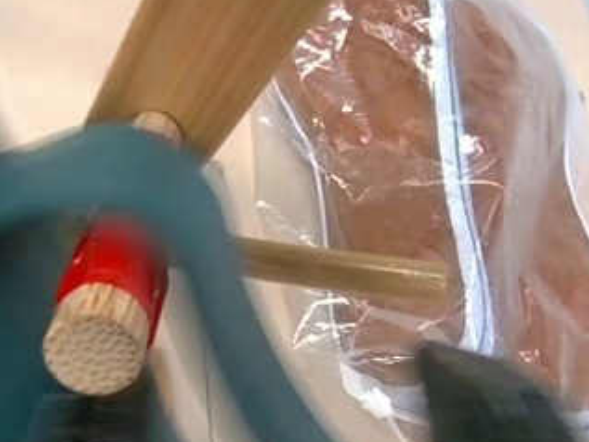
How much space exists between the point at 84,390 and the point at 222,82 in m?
0.049

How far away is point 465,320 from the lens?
272mm

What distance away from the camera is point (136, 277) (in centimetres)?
7.8

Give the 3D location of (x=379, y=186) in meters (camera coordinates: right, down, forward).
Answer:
(0.033, -0.013, 0.300)

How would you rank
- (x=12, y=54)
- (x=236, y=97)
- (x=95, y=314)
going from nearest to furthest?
(x=95, y=314)
(x=236, y=97)
(x=12, y=54)

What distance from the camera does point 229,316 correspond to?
0.083m

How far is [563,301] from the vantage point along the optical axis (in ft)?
1.067

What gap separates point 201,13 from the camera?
97mm

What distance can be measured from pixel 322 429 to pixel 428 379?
17mm

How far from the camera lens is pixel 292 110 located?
0.321 metres

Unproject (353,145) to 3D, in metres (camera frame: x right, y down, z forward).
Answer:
(0.024, -0.030, 0.309)

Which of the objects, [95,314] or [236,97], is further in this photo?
[236,97]

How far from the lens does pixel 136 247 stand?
0.269 feet

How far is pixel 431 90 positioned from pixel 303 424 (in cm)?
25.3

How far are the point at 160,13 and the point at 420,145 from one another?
22.3 centimetres

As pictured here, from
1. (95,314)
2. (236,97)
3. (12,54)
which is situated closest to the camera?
(95,314)

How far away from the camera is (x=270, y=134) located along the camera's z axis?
0.331 m

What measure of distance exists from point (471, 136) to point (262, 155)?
0.289 ft

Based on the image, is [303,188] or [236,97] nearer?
[236,97]

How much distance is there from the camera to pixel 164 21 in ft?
0.325

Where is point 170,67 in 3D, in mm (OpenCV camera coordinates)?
(-17, -21, 103)

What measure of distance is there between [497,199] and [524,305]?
45mm
